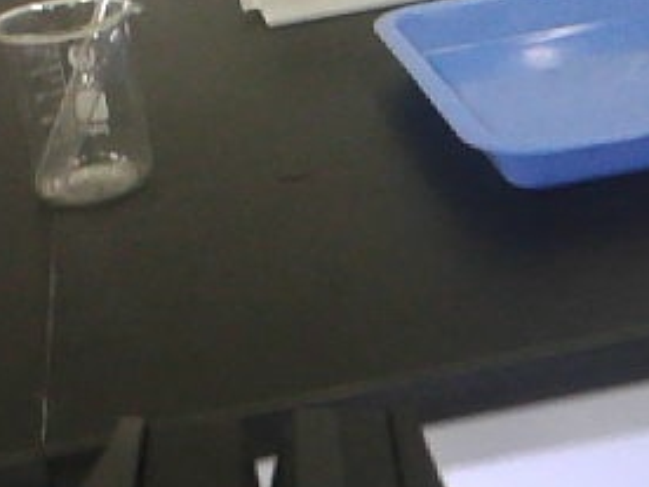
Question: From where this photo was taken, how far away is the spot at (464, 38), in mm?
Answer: 761 millimetres

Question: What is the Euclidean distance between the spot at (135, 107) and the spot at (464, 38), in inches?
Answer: 9.8 inches

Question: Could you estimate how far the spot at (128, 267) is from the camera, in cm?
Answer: 54.5 centimetres

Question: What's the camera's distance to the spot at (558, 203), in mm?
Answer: 555 millimetres

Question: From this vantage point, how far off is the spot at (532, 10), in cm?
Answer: 76.3 centimetres

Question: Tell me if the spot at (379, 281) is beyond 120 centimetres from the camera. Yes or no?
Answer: No

